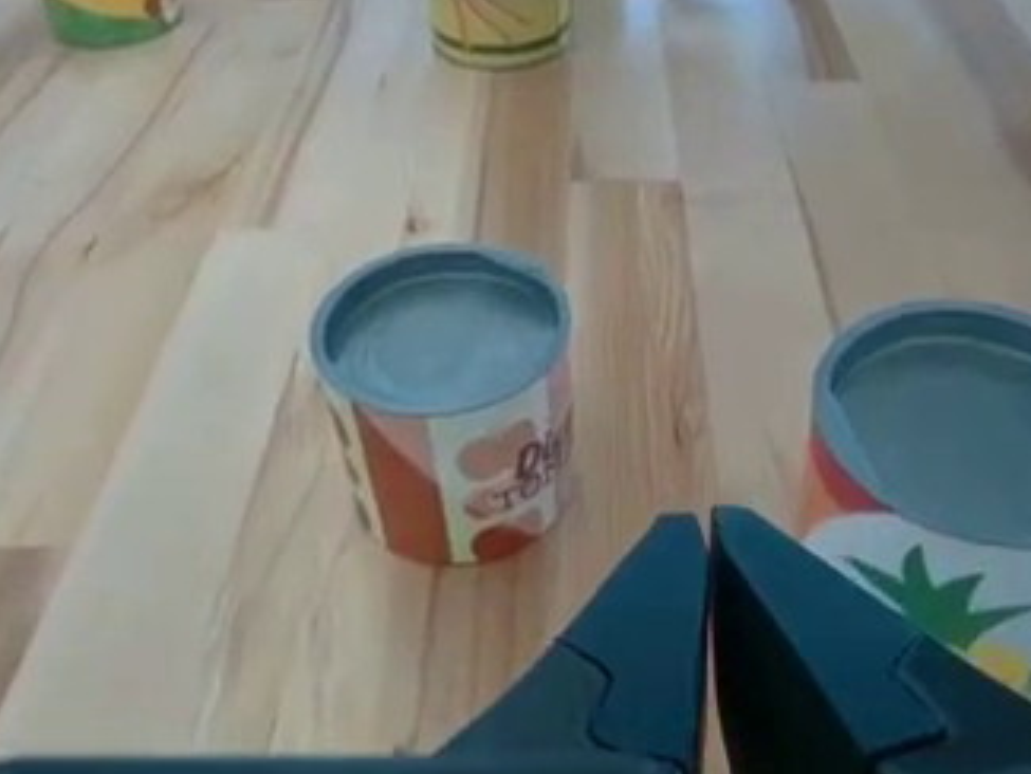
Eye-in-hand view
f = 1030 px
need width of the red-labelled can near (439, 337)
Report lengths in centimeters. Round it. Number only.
6
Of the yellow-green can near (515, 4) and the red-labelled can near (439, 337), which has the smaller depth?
red-labelled can
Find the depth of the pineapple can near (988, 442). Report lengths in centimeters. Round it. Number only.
19
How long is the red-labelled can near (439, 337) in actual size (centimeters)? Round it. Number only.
8
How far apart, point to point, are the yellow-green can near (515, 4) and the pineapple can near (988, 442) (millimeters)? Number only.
339
